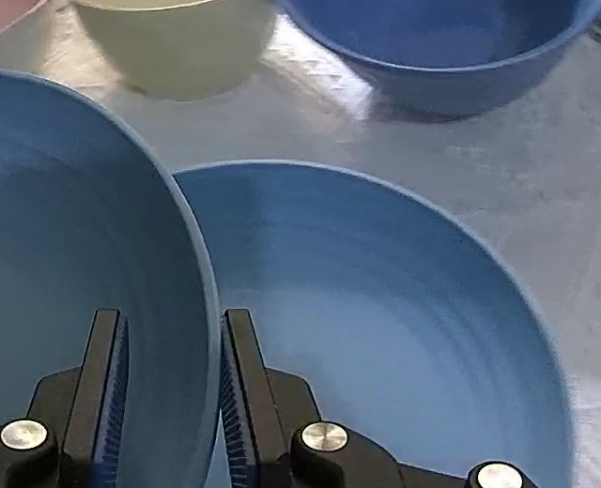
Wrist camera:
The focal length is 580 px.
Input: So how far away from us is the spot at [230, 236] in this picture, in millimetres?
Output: approx. 206 millimetres
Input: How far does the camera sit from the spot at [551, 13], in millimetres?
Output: approx. 258 millimetres
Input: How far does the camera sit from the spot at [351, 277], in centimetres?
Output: approx. 20 centimetres
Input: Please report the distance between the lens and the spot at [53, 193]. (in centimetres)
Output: approx. 15 centimetres
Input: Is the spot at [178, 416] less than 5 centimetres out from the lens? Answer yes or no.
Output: no
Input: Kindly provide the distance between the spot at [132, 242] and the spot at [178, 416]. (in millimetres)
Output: approx. 46 millimetres
